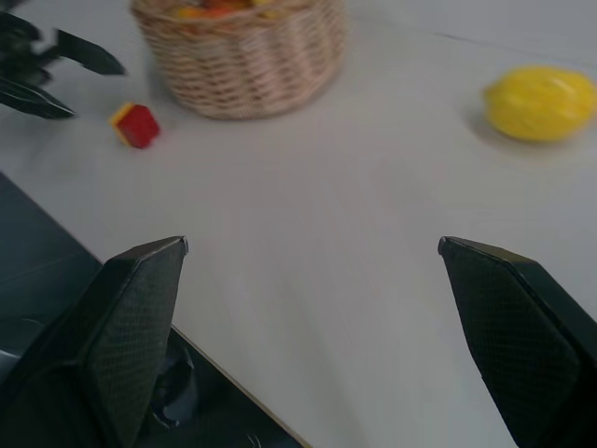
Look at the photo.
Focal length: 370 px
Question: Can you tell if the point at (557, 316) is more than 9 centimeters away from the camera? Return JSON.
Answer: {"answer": false}

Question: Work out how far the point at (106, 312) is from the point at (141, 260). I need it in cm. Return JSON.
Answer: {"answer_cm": 1.6}

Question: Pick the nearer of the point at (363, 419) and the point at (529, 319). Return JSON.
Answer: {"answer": "point at (529, 319)"}

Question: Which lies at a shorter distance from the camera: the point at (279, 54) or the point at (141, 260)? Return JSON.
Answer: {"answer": "point at (141, 260)"}

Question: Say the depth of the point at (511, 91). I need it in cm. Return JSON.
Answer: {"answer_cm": 27.1}

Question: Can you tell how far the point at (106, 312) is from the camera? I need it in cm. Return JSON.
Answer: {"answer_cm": 6.1}

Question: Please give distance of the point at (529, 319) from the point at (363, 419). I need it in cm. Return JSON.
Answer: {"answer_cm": 16.6}

